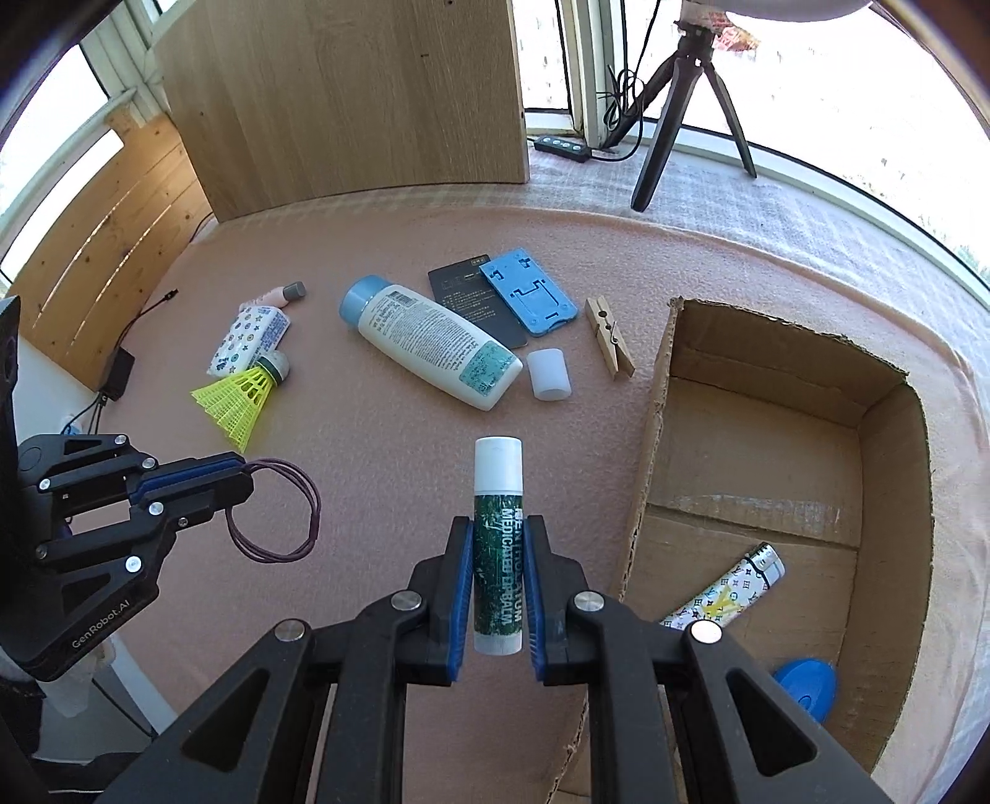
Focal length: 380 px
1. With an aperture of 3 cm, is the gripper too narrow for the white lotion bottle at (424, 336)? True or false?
true
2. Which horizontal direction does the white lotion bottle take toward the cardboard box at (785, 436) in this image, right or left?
right
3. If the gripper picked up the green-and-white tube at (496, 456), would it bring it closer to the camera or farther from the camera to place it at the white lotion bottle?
farther
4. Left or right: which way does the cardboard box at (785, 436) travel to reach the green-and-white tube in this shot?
left
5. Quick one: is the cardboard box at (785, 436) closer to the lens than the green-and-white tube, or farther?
farther
